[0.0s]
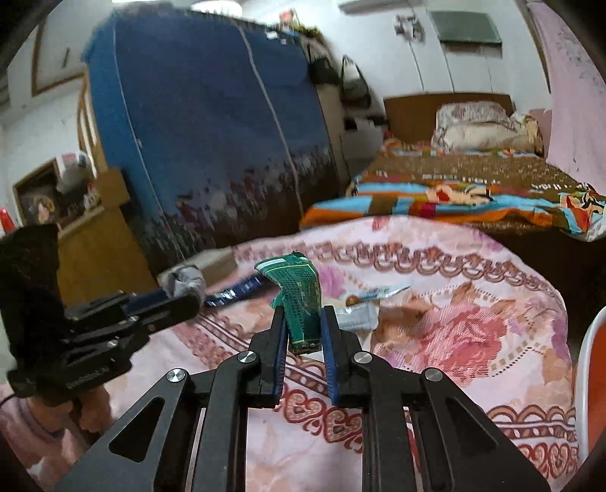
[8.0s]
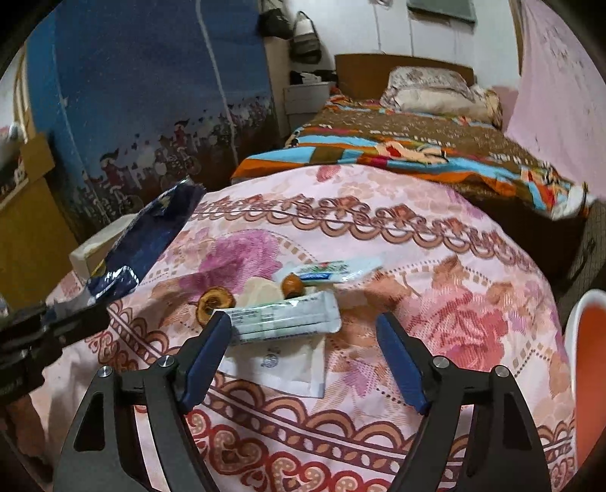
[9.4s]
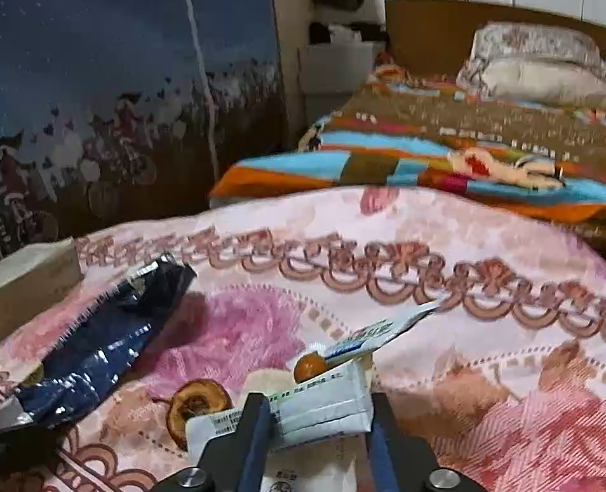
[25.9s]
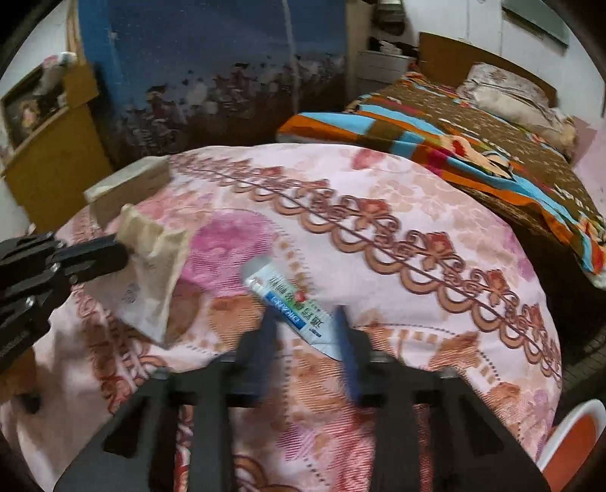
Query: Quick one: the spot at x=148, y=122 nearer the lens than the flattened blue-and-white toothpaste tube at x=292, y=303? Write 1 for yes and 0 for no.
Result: 0
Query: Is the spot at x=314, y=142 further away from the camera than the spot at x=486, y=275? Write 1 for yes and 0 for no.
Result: 1
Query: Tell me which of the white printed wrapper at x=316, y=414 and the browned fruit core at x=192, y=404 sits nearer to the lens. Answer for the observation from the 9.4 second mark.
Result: The white printed wrapper, it seems.
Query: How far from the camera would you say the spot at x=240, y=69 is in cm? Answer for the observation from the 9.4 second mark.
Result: Roughly 138.0cm from the viewpoint.
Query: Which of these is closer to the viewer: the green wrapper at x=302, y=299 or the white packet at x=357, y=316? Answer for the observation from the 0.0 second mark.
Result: The green wrapper, I think.
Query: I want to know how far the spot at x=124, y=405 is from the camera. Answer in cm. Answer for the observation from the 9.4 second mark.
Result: The depth is 14.8cm.
